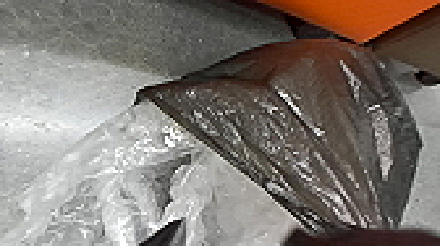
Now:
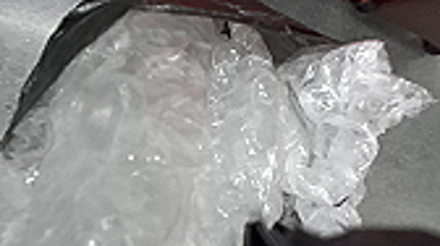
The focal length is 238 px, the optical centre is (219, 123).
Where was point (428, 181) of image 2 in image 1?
out of view
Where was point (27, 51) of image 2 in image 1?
out of view
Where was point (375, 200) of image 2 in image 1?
out of view
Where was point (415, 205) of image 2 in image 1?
out of view
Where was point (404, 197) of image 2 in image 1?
out of view
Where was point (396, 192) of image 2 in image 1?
out of view
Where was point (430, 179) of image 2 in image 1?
out of view
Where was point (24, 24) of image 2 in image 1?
out of view
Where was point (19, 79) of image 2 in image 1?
out of view
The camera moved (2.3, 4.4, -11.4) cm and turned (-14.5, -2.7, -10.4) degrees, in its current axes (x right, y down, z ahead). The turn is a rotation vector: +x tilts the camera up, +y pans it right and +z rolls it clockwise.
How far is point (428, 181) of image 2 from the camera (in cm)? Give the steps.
Match in image 1: out of view, so can't triangulate
Depth ≈ 96.9 cm
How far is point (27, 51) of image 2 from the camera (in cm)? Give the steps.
Match in image 1: out of view, so can't triangulate
Depth ≈ 36.4 cm
